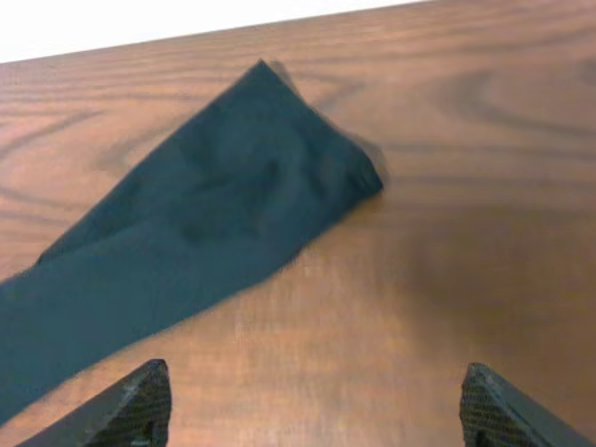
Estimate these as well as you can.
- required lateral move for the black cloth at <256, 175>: left
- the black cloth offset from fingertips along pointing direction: 17.9 cm
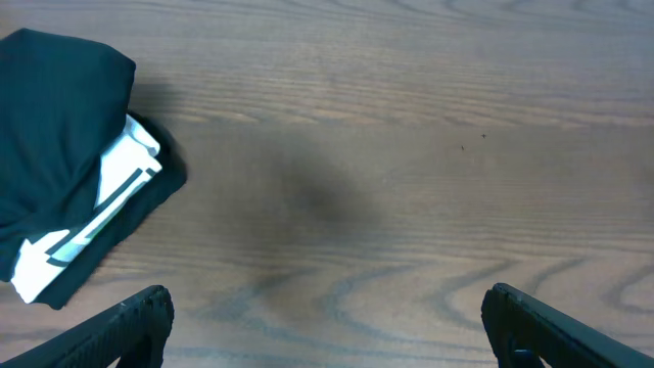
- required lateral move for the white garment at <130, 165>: left
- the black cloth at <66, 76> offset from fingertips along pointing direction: 20.1 cm
